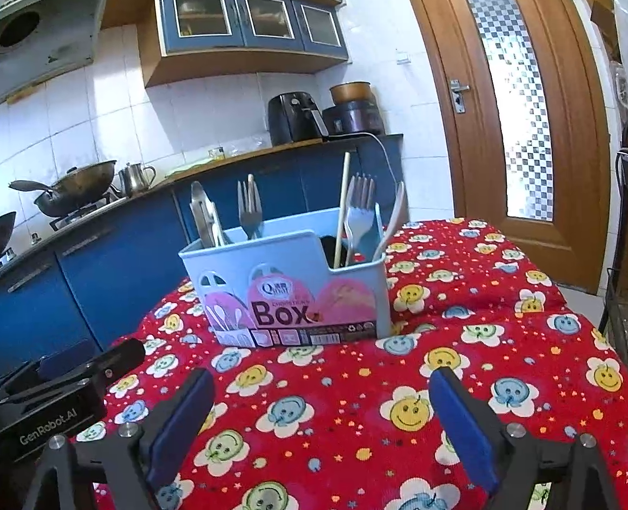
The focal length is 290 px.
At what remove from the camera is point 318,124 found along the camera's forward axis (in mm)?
1228

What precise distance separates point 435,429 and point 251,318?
186mm

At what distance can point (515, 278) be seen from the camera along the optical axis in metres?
0.273

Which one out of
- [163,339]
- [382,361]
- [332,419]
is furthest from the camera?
[163,339]

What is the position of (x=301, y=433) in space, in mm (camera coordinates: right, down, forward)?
(-9, 116, 165)

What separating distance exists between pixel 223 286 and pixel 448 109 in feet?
4.787

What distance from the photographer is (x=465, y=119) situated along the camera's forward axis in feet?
3.922

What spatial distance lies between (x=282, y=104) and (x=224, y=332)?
122.4cm

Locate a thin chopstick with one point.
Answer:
(342, 212)

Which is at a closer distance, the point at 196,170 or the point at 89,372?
the point at 89,372

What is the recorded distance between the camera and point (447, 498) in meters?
0.095

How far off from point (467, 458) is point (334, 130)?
1.579m

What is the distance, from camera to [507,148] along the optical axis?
110.9cm

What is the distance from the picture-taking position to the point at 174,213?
2.471 ft

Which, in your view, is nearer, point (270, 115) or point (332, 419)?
point (332, 419)

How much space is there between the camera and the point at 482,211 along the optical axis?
132.5cm

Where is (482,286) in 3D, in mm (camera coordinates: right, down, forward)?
(182, 30, 276)

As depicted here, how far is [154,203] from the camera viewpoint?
2.324 feet

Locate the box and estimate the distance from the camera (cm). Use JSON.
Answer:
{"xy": [291, 288], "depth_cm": 24.1}
